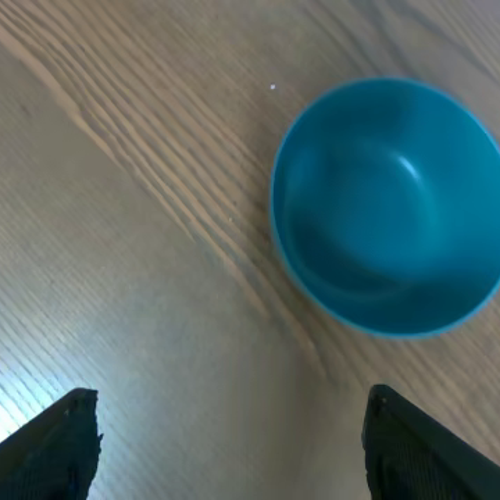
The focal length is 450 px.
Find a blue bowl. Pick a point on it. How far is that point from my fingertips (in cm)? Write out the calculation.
Where the fingertips would meet: at (217, 410), depth ~ 9.5 cm
Blue bowl: at (395, 200), depth ~ 35.2 cm
Ahead = object depth - fingertip depth = 35.2 - 9.5 = 25.7 cm
Right of the fingertips ~ 13.6 cm
Down from the fingertips ~ -7.3 cm
Distance = sqrt(ahead**2 + right**2 + down**2) = sqrt(25.7**2 + 13.6**2 + (-7.3)**2) = 30.0 cm
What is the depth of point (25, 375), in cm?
29.8
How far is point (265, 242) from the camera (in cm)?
33.4
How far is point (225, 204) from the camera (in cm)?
33.4
